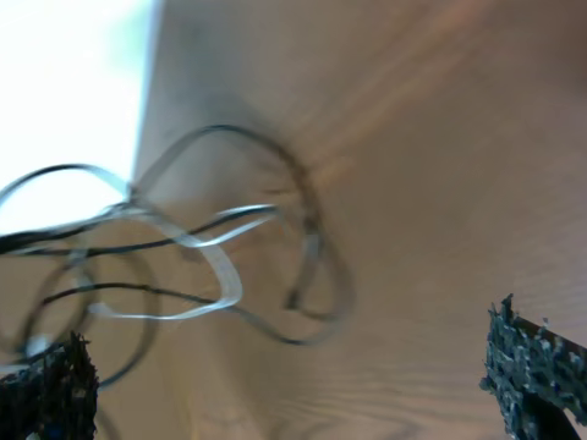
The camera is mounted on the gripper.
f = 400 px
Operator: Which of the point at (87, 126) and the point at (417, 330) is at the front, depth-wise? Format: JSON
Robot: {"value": "point at (417, 330)"}
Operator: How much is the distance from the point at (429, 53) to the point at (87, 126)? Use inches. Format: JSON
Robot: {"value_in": 25.1}
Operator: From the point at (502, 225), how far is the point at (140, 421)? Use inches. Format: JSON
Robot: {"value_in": 36.6}
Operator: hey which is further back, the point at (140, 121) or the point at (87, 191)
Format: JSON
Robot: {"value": "point at (87, 191)"}
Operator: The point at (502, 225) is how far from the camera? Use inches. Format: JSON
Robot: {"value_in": 7.6}
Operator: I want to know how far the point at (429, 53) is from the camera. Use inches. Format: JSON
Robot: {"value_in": 8.0}
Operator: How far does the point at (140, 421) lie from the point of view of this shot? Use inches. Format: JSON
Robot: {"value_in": 34.4}
